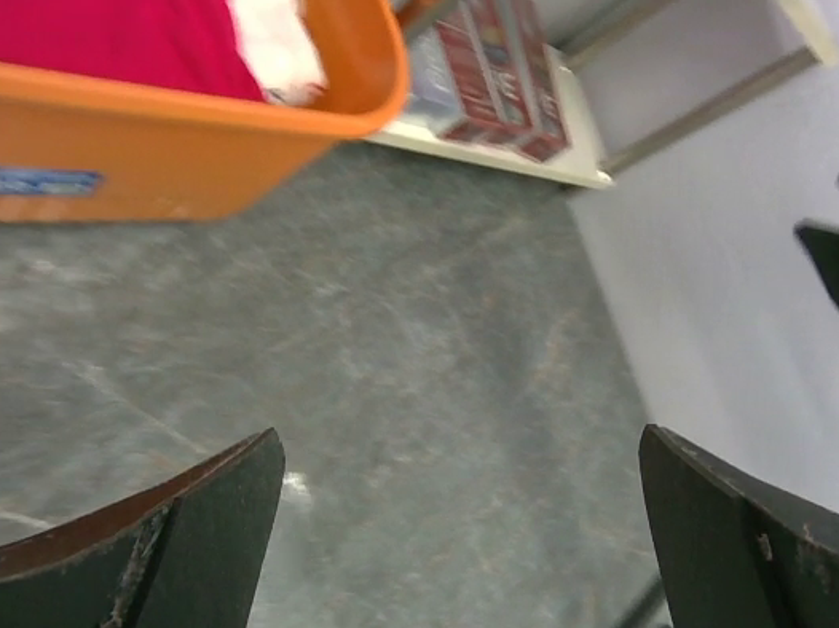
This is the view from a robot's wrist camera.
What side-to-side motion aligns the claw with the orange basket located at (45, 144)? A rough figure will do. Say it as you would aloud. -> Eighteen centimetres left
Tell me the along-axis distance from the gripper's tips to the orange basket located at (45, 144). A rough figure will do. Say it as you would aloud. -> Sixteen centimetres
